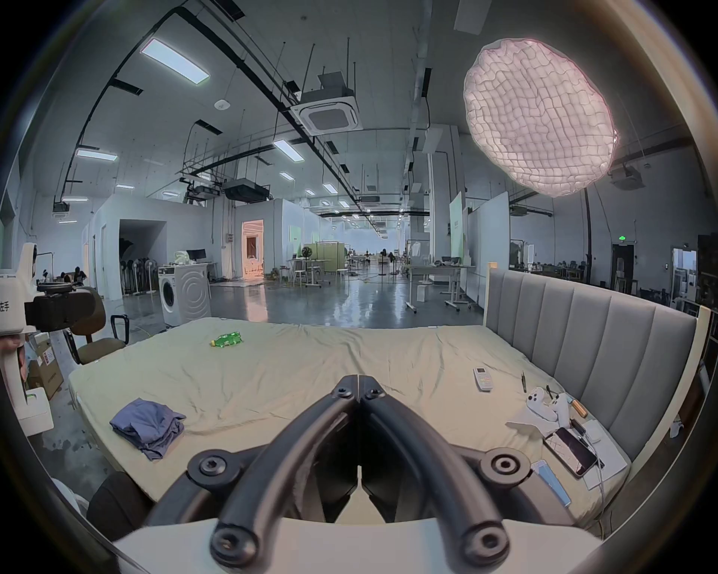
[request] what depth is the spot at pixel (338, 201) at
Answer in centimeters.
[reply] 755.8
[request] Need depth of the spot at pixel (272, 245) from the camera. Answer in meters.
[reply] 7.073
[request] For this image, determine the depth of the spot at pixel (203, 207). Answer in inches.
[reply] 246.9
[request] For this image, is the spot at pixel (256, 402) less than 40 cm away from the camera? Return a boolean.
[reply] False
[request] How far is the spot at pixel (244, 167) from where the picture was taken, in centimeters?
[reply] 617.9
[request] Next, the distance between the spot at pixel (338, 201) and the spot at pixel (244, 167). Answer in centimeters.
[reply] 382.3
